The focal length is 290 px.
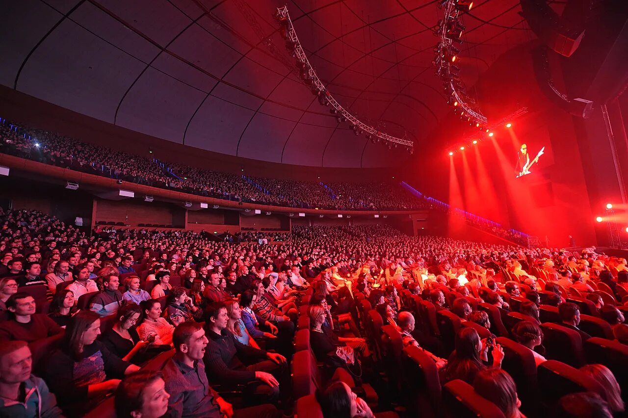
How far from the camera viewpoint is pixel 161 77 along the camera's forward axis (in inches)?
547

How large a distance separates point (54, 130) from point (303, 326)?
17346 mm

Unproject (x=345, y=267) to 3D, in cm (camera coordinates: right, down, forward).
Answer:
(132, 242, 1205)

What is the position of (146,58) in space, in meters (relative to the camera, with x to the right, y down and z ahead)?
(-7.35, -6.60, 12.70)

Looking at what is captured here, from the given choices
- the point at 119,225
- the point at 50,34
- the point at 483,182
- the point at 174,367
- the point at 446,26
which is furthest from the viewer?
the point at 483,182

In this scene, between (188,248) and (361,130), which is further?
(361,130)

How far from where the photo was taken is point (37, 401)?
154cm

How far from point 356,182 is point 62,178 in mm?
22539

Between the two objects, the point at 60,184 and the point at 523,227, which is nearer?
the point at 60,184

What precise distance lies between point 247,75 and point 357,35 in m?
5.91

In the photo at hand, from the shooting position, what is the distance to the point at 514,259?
403 inches

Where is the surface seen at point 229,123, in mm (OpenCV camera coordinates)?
(-5425, -5457, 18562)

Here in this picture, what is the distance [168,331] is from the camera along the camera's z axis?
3.24 m

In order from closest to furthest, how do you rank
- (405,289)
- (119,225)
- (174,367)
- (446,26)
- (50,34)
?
1. (174,367)
2. (405,289)
3. (446,26)
4. (50,34)
5. (119,225)

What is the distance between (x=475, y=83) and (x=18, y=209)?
23947 millimetres

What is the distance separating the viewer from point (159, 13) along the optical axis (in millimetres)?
10766

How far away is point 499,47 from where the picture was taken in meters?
13.6

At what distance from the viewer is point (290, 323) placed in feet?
12.8

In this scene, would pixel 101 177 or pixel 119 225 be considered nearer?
pixel 101 177

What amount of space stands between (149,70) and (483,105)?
17.7 m

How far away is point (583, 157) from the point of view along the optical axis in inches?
529

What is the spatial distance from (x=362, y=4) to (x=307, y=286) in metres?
10.2

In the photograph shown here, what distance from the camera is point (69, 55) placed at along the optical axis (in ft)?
37.8
